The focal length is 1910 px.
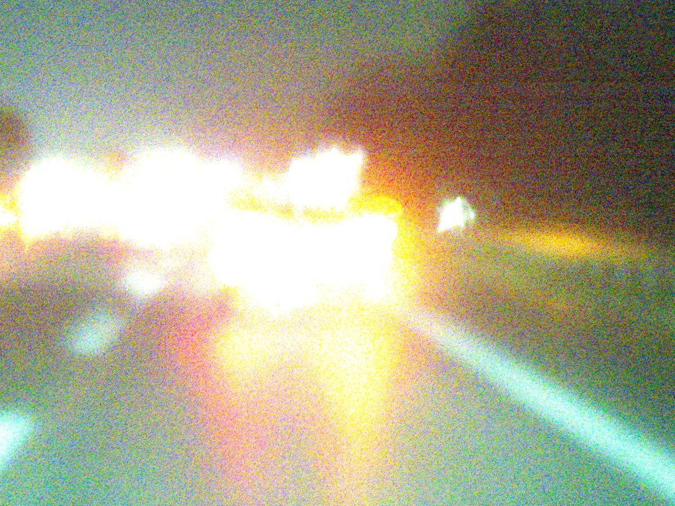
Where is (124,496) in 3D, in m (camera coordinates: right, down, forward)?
(-1.07, 1.22, 9.60)

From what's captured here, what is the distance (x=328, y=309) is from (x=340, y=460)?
9.99m

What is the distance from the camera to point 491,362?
58.2 ft

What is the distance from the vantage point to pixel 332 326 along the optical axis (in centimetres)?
2099

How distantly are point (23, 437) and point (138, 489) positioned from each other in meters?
2.05

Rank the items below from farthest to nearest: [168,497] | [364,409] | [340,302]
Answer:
1. [340,302]
2. [364,409]
3. [168,497]

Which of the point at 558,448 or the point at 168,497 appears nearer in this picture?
the point at 168,497

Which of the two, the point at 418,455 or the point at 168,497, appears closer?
the point at 168,497

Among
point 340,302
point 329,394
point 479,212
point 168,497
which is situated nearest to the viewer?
point 168,497

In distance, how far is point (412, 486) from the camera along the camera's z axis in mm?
10021

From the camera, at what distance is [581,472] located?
1076 cm

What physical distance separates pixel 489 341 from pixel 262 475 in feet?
31.4

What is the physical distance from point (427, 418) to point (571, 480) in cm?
282

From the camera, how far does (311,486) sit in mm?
10099

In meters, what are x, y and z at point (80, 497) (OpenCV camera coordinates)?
(-1.29, 1.22, 9.55)

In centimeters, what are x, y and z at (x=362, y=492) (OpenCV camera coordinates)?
(13, 124, 1002)

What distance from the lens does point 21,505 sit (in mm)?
9465

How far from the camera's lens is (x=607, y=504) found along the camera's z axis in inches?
376

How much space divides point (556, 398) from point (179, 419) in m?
3.29

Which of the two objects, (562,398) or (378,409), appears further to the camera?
(562,398)

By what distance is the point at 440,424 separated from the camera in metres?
12.8

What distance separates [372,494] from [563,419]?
157 inches

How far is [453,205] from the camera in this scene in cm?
5049
